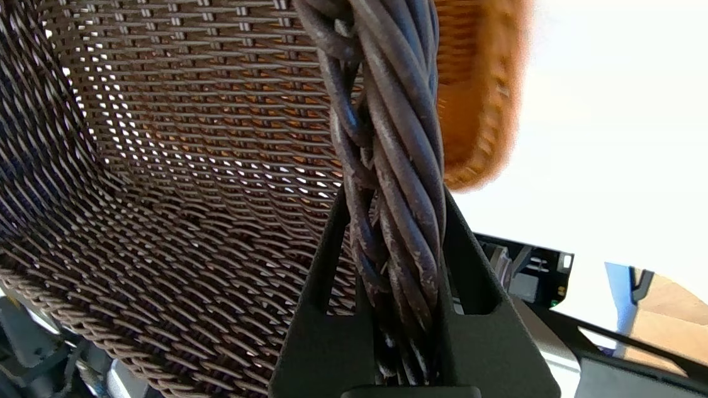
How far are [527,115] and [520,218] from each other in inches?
3.43

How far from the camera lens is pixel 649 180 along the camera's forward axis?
0.934 ft

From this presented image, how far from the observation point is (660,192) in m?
0.284

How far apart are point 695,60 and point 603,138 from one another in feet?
0.213

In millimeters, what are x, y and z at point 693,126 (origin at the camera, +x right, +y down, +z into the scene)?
(216, -46, 260)

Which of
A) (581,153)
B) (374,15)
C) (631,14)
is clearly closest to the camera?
(374,15)

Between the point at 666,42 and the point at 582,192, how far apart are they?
11.0 centimetres

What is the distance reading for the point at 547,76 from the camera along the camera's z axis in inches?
11.34

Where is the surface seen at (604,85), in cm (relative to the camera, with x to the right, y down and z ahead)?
(16.8, -7.6, 27.4)

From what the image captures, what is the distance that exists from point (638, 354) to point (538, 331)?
75 millimetres

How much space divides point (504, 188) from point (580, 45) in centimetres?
11.7

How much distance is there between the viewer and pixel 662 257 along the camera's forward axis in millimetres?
298

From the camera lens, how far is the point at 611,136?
284 millimetres

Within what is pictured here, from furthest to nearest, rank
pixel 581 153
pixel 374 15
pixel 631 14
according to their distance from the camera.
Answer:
pixel 581 153 → pixel 631 14 → pixel 374 15

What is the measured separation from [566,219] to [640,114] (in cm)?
9.2

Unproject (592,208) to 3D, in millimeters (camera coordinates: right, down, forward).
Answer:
(182, 7, 310)

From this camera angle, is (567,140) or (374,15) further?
(567,140)

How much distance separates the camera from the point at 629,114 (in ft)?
0.898

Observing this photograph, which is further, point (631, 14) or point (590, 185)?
point (590, 185)

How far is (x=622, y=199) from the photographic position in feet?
0.977

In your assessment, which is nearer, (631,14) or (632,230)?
(631,14)

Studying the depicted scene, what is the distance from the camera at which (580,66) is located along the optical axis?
27.6 cm

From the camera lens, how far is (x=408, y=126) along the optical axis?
7.6cm
